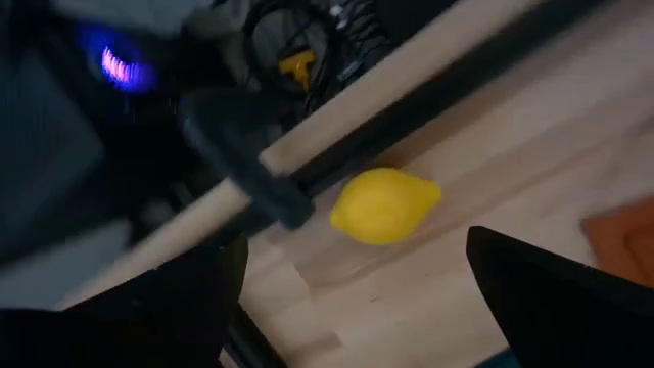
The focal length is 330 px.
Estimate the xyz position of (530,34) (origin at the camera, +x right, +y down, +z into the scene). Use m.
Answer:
(0.099, -0.075, 0.161)

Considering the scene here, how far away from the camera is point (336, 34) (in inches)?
34.39

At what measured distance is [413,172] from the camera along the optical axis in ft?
0.656

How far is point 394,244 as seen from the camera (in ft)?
0.707

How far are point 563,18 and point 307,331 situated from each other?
0.811 feet

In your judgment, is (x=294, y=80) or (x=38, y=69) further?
(x=294, y=80)

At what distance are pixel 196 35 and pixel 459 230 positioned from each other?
87.8 cm

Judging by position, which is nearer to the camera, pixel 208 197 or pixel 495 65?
pixel 495 65

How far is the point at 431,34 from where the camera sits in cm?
17.5

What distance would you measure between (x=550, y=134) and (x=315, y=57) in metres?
0.892

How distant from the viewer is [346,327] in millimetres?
241

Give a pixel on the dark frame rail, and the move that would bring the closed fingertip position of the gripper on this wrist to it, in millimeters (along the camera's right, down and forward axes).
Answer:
[429, 102], offset (42, -63, 63)

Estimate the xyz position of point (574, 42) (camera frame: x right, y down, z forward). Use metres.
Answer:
(0.124, -0.073, 0.166)

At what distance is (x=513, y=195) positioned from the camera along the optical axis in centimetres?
19.1

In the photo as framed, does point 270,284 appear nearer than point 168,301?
No

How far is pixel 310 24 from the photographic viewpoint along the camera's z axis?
95.8 centimetres

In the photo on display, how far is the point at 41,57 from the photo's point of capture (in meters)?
0.449

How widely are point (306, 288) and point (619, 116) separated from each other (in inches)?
8.37

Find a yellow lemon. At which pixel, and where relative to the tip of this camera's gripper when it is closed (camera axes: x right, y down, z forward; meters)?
(385, 204), offset (0.020, -0.010, 0.065)
